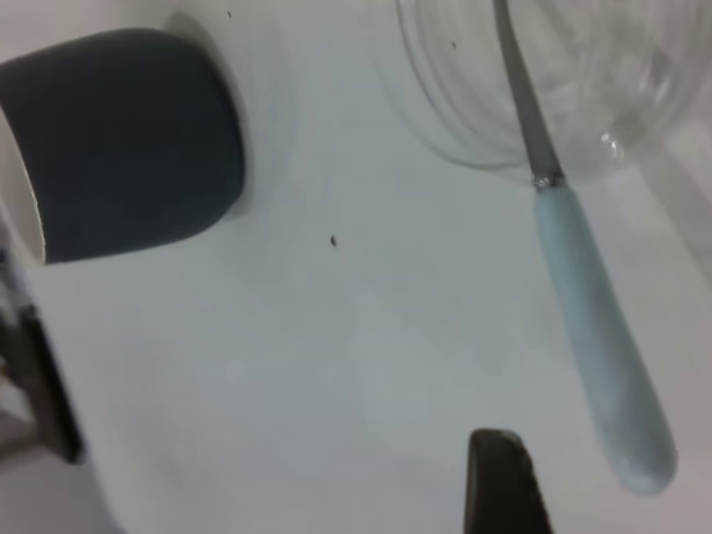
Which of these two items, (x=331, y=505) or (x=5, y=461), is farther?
(x=5, y=461)

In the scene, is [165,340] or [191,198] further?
[165,340]

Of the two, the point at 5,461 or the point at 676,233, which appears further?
the point at 5,461

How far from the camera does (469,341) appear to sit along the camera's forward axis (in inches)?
10.14

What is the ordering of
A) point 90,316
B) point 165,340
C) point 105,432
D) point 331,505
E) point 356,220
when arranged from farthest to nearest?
point 105,432
point 90,316
point 165,340
point 331,505
point 356,220

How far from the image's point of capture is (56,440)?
1487 mm

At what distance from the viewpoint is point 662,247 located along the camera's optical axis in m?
0.185

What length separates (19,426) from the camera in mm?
3297

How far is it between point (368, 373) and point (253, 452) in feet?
0.559

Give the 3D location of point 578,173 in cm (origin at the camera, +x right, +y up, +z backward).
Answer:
(5.6, 2.4, -19.8)

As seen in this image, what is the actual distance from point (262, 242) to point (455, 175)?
0.483 ft

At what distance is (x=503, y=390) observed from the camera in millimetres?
251

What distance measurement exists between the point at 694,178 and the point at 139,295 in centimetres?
44.7

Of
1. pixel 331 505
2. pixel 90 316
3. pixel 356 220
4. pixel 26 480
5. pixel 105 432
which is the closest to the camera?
pixel 356 220

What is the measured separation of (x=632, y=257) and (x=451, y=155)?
64mm

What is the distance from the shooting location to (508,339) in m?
0.241

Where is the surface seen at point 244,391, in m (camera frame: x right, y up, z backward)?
(-0.064, -0.071, -0.443)

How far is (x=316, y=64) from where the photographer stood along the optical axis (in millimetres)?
277

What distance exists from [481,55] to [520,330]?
81mm

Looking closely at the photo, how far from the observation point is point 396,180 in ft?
0.855

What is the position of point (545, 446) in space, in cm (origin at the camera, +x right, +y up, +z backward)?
(5.9, -5.6, -24.4)

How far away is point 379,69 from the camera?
24.9 centimetres

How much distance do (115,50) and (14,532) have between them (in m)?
3.171
